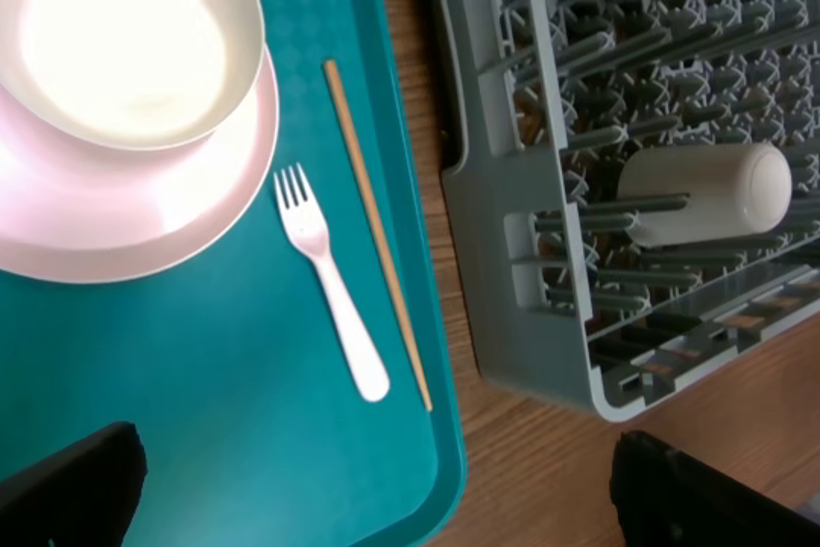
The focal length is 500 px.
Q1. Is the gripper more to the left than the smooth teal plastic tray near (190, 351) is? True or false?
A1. False

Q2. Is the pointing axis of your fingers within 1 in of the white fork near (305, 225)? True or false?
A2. False

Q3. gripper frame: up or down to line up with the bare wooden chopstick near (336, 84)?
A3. Up

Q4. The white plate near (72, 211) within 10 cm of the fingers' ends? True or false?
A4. False

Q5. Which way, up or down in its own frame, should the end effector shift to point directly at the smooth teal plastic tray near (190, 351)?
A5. Down

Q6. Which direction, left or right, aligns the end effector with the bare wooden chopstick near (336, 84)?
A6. Left

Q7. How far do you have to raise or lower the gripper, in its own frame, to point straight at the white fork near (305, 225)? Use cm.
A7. 3.2 cm down

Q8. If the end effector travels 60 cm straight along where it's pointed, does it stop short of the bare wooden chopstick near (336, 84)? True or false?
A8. False

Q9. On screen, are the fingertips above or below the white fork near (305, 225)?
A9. Below

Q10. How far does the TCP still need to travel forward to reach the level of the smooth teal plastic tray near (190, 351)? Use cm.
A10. 16.2 cm

